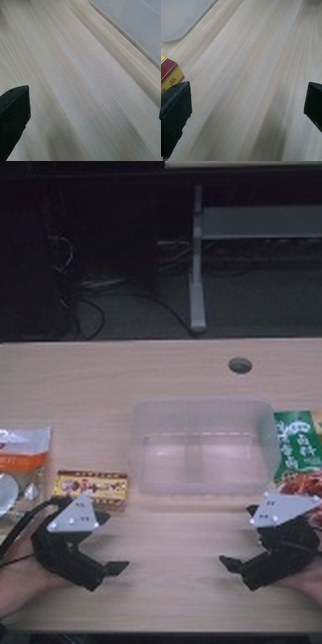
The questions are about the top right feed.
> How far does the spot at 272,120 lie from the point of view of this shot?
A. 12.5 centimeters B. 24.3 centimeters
A
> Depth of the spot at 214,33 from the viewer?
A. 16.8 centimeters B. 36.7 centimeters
A
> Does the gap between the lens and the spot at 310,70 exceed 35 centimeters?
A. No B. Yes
A
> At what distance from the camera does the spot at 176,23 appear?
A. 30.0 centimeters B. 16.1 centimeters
B
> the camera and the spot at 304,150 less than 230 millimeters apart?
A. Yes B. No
A
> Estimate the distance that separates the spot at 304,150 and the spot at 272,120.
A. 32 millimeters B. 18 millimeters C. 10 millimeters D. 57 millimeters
A
